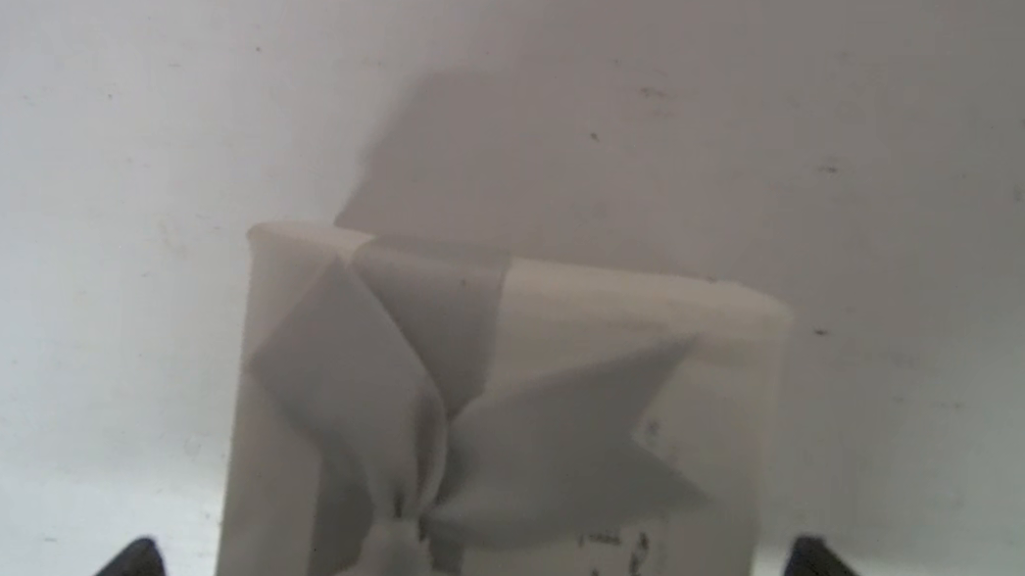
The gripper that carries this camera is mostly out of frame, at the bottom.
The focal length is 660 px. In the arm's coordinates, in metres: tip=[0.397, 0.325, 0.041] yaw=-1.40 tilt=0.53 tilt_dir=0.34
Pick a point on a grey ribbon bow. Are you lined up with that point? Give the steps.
Grey ribbon bow: at (405, 511)
Going straight down, the gripper lands at: (479, 574)
Gap right in the image ≈ -0.008 m
Gap up in the image ≈ 0.014 m
Image right, in the arm's axes = (cos(yaw), sin(yaw)) = (cos(-1.40), sin(-1.40)) = (0.170, -0.985)
Image up, in the arm's axes = (-sin(yaw), cos(yaw)) = (0.985, 0.170)
Move = gap right * image right + gap up * image up = -0.008 * (0.170, -0.985) + 0.014 * (0.985, 0.170) = (0.012, 0.010) m
New position = tip + move = (0.397, 0.325) + (0.012, 0.010) = (0.409, 0.335) m
Length of the move = sqrt(0.012^2 + 0.010^2) = 0.016 m
Lined up (within 0.02 m)? 0.016 < 0.02, so yes
